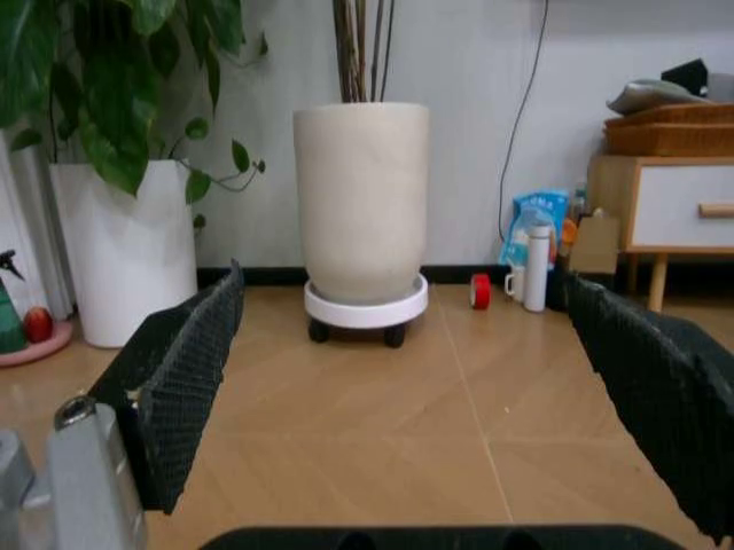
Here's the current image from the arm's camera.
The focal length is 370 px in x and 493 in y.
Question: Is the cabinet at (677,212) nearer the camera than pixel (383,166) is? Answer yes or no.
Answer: No.

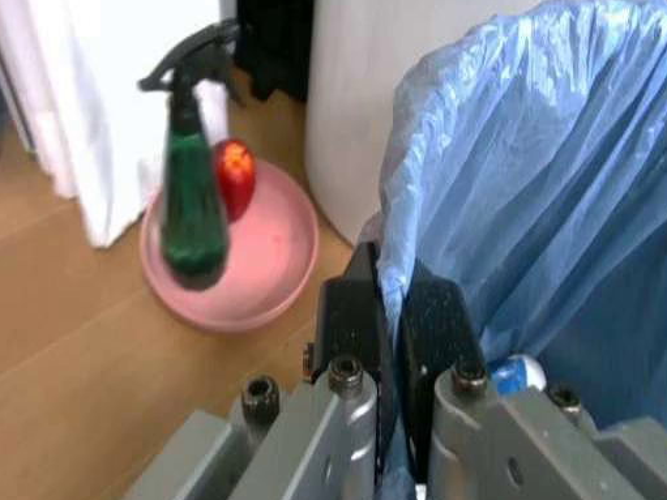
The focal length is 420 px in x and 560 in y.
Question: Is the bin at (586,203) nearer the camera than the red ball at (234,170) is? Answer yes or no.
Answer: Yes.

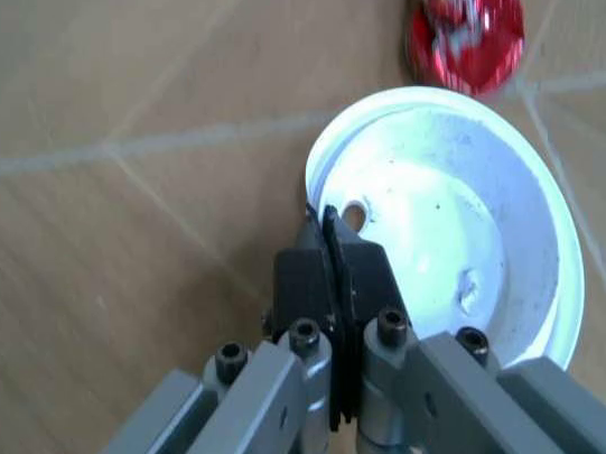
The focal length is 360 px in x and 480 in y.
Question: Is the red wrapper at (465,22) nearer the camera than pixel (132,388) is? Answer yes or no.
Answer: No.

